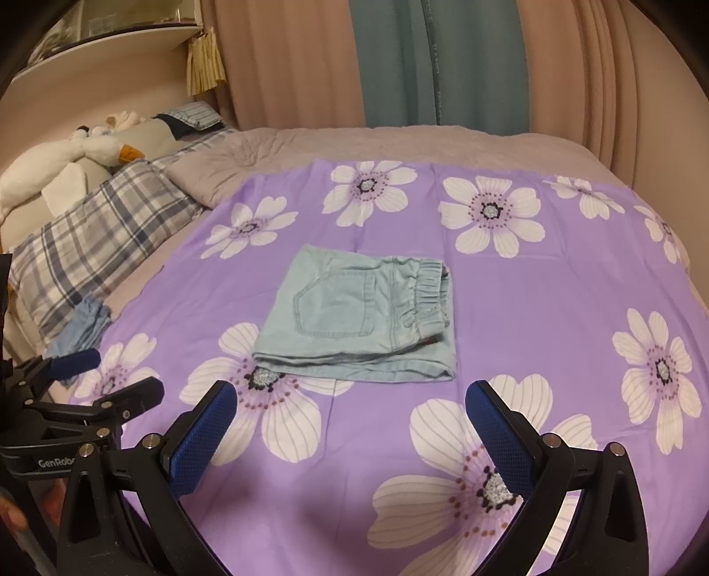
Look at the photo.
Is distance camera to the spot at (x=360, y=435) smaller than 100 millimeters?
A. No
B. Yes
A
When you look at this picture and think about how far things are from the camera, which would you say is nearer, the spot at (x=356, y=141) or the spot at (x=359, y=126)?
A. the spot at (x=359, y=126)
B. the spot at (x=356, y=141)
B
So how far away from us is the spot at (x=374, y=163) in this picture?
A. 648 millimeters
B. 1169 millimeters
A
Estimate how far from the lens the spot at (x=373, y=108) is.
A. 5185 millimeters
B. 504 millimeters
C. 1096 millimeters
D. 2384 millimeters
C
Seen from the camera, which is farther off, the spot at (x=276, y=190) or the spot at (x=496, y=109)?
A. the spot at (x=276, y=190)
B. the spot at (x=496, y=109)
B
